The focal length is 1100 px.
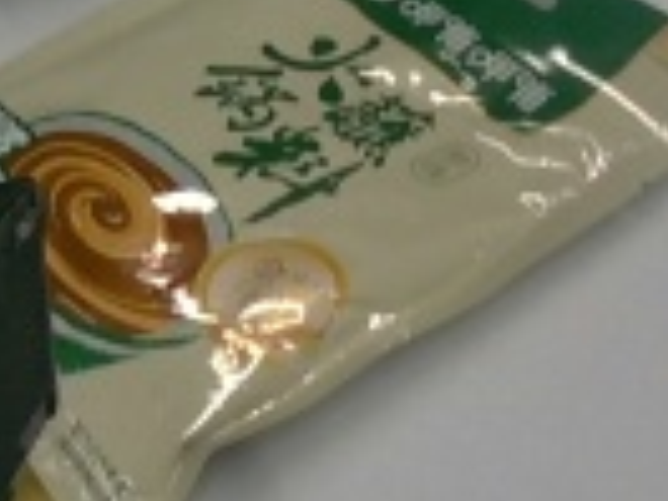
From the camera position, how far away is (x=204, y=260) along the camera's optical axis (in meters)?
0.221

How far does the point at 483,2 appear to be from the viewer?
0.268 metres

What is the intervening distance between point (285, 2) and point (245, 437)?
0.116 m

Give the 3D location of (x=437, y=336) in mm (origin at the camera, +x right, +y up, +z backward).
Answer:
(21, -17, -224)

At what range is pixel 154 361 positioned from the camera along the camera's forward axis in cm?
20.8

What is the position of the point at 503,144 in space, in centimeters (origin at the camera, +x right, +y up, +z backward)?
(3.8, 2.4, -24.2)

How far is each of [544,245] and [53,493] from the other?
0.107 metres

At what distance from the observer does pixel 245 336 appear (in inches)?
8.32

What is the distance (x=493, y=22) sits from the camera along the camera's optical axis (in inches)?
10.40

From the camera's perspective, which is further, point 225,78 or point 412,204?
point 225,78

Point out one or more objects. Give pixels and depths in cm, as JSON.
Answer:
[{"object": "packet", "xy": [275, 169], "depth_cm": 23.6}]

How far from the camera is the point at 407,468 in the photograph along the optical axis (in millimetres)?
208

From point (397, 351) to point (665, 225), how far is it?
67 millimetres

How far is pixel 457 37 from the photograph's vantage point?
263mm

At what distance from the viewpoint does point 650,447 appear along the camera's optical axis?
0.687 ft

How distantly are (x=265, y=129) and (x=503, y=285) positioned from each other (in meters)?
0.063
